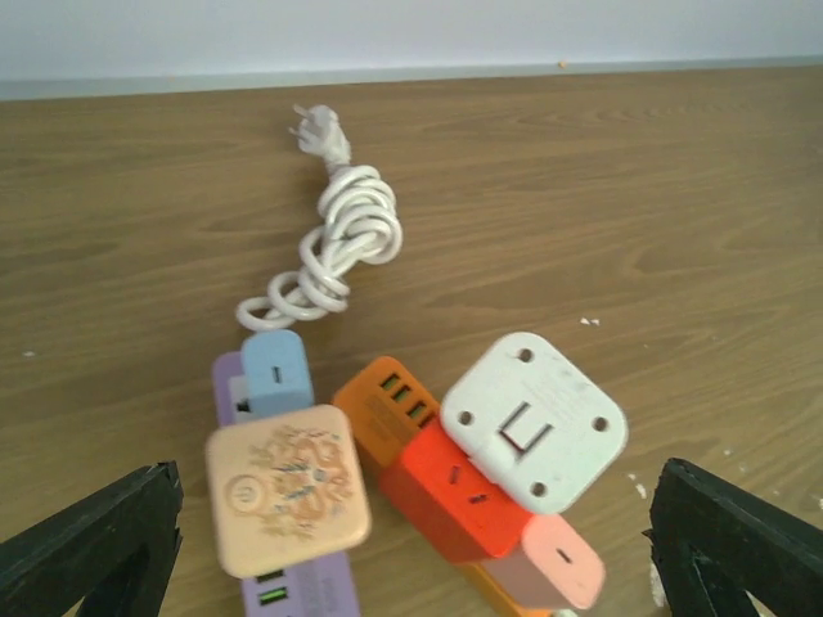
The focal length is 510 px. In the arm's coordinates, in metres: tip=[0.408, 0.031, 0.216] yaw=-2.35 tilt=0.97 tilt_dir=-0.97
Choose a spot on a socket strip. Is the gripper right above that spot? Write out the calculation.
Socket strip: at (315, 588)
Spot straight below the gripper: (340, 541)
Error right in the image ≈ -0.003 m
Error up in the image ≈ -0.016 m
Image right, in the arm's axes = (cos(yaw), sin(yaw)) = (cos(-2.35), sin(-2.35)) = (-0.703, -0.711)
Image up, in the arm's axes = (-sin(yaw), cos(yaw)) = (0.711, -0.703)
Move = error right × image right + error up × image up = -0.003 × (-0.703, -0.711) + (-0.016) × (0.711, -0.703) = (-0.009, 0.013) m
Target = tip + move = (0.408, 0.031) + (-0.009, 0.013) = (0.399, 0.044) m
Distance to move = √((-0.009)² + 0.013²) = 0.016 m
Lined up (within 0.02 m)? 0.016 < 0.02, so yes
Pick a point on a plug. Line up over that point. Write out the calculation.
Plug: at (542, 431)
Spot straight below the gripper: (340, 541)
Error right in the image ≈ 0.076 m
Error up in the image ≈ 0.040 m
Image right, in the arm's axes = (cos(yaw), sin(yaw)) = (cos(-2.35), sin(-2.35)) = (-0.703, -0.711)
Image up, in the arm's axes = (-sin(yaw), cos(yaw)) = (0.711, -0.703)
Move = error right × image right + error up × image up = 0.076 × (-0.703, -0.711) + 0.040 × (0.711, -0.703) = (-0.025, -0.082) m
Target = tip + move = (0.408, 0.031) + (-0.025, -0.082) = (0.383, -0.051) m
Distance to move = √((-0.025)² + (-0.082)²) = 0.086 m
Lined up already (within 0.02 m)? 0.086 ≥ 0.02, so no
